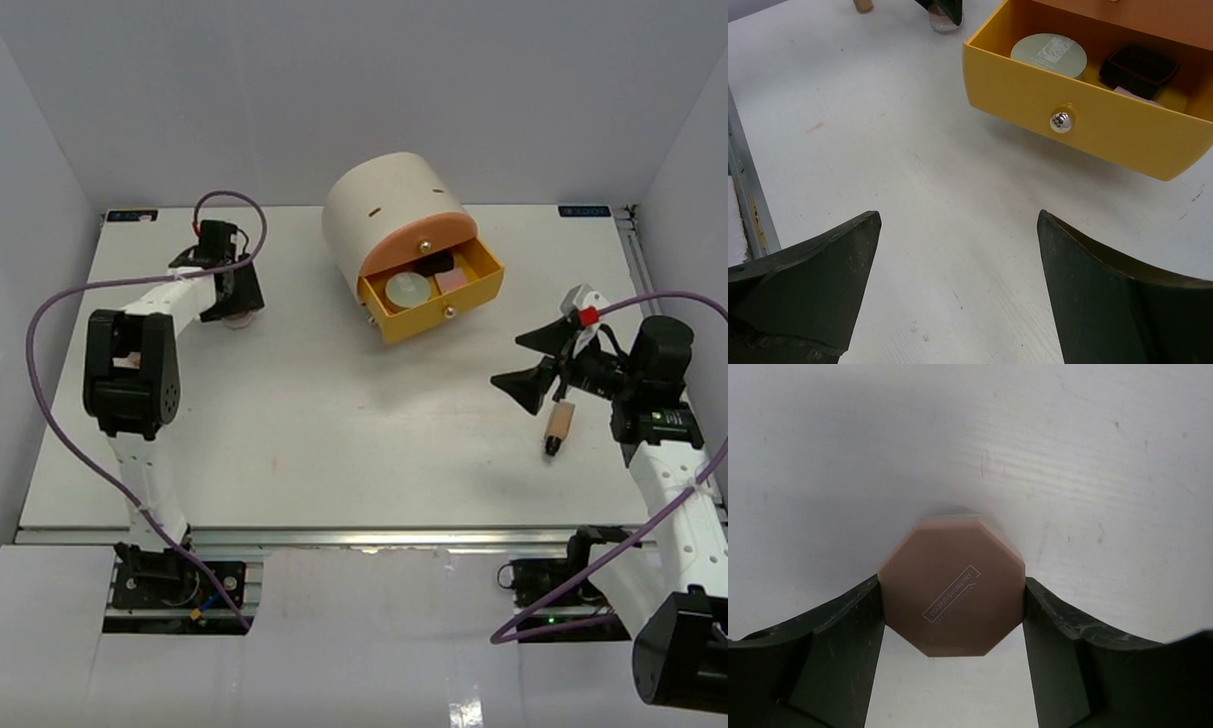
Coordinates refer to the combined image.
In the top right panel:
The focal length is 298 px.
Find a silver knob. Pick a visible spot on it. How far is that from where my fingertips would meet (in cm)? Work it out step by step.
Where the fingertips would meet: at (957, 219), depth ≈ 14.9 cm
Silver knob: at (1058, 121), depth ≈ 26.5 cm
Forward = object depth - fingertip depth = 26.5 - 14.9 = 11.6 cm
Right of the fingertips ≈ 8.5 cm
Down from the fingertips ≈ -7.5 cm
Total distance = sqrt(forward^2 + right^2 + down^2) = sqrt(11.6^2 + 8.5^2 + (-7.5)^2) = 16.2 cm
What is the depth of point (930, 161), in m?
0.421
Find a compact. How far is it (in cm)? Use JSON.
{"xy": [1050, 53], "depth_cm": 29.7}
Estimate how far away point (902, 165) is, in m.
0.420
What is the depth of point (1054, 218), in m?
0.135
